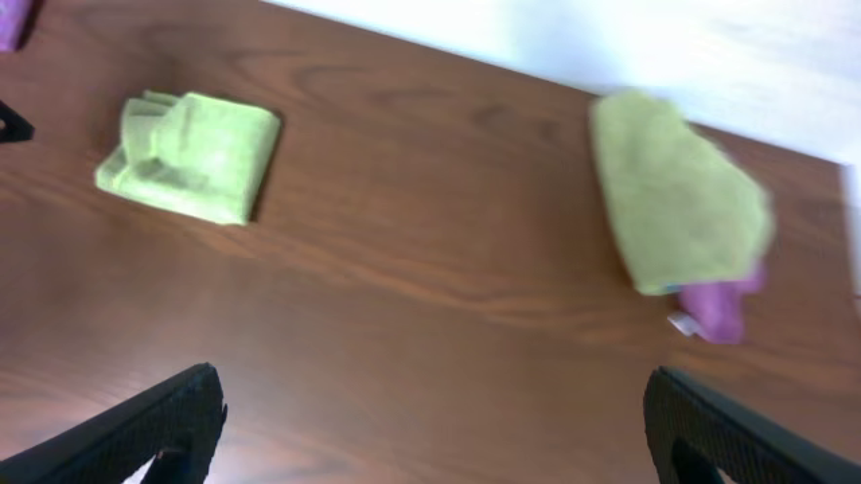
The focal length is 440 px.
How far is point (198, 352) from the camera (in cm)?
45.1
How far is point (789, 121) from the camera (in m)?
0.618
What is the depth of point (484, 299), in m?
0.509
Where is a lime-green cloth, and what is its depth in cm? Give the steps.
Position in the image: (186, 163)
Edges: (121, 136), (262, 171)
Size in the image = sqrt((262 - 121)**2 + (171 - 136)**2) = 145 px
Real size ~ 15.4 cm
Depth = focal length * real size / size in the image = 440 * 15.4 / 145 = 46.7 cm
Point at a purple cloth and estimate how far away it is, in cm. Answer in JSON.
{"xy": [709, 300], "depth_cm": 50.7}
